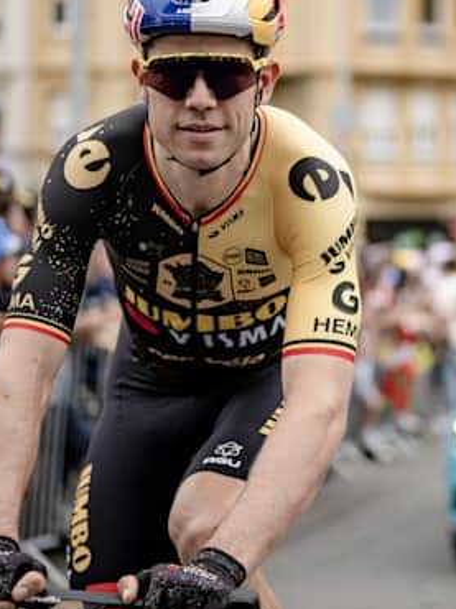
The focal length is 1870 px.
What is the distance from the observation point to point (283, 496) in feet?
12.0

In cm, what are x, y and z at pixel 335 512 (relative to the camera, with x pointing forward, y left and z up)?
(1279, -73, -142)

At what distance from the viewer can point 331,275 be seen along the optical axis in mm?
4083

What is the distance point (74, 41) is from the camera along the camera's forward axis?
72.5 feet

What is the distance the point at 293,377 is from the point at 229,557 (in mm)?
619

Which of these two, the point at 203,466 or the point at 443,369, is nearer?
the point at 203,466

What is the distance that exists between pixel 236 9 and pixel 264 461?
917mm

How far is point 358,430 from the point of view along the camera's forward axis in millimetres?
16808

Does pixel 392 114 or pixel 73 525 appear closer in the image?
pixel 73 525

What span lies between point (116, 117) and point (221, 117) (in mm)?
532

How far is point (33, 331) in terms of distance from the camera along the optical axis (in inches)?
160

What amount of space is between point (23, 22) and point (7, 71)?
4.80 feet

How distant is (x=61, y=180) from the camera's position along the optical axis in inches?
166

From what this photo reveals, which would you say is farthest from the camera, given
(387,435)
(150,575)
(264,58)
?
(387,435)

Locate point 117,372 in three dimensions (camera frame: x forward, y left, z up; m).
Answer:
(4.70, 0.28, -0.17)

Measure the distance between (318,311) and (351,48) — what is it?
163 ft

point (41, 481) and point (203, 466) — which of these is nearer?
point (203, 466)

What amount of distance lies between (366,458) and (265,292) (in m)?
12.5

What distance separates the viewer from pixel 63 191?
4196 mm

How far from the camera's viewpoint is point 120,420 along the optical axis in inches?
178

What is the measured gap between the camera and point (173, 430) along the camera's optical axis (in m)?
4.46

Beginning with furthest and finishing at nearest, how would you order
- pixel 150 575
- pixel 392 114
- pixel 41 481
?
pixel 392 114 > pixel 41 481 > pixel 150 575

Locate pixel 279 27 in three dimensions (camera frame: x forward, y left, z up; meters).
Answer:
(3.94, -0.11, 0.59)
